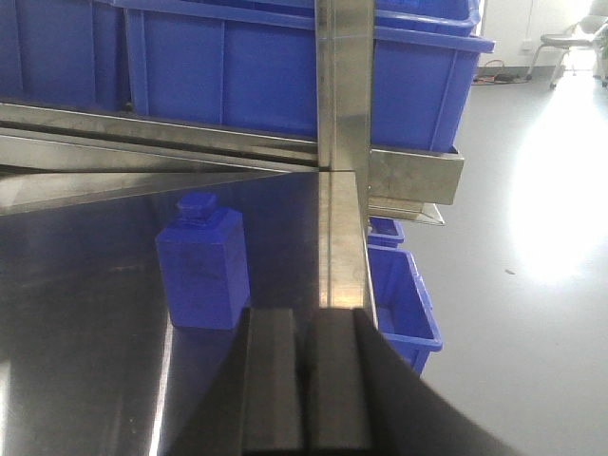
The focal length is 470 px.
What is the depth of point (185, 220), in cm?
30.5
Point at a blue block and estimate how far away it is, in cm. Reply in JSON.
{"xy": [201, 246], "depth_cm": 29.6}
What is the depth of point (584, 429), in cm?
107.9
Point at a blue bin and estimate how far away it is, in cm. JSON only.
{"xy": [406, 322], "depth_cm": 112.3}
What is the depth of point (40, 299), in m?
0.36
